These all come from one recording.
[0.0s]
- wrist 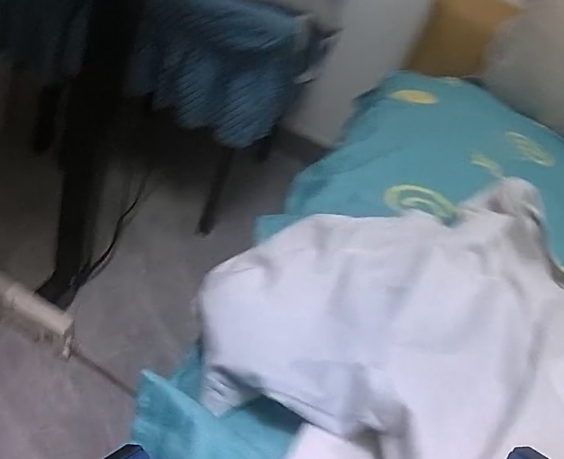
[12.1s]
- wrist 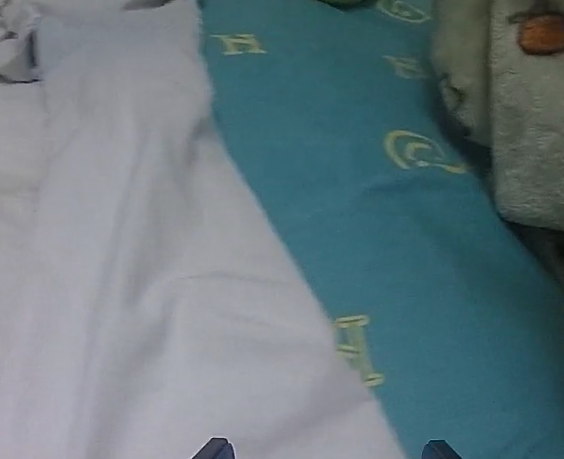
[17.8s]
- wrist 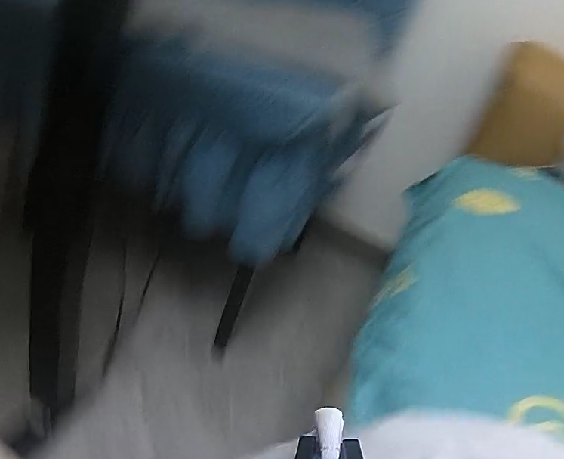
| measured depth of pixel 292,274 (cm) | 106 |
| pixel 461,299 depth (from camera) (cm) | 41 |
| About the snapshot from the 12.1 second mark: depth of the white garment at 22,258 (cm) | 26 |
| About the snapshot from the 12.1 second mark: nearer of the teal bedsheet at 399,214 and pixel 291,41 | teal bedsheet at 399,214 |
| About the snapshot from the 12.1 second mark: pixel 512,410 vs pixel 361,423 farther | pixel 512,410 |
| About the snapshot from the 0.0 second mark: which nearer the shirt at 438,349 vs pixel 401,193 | shirt at 438,349 |
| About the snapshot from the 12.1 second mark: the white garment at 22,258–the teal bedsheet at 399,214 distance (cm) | 23 |
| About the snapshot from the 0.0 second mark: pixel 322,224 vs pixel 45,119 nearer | pixel 322,224 |
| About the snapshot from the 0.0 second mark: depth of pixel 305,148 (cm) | 134 |
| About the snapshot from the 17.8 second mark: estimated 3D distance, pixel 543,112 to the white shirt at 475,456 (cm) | 67 |
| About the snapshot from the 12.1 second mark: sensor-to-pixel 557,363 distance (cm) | 31 |
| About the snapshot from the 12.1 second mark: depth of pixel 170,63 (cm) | 42 |
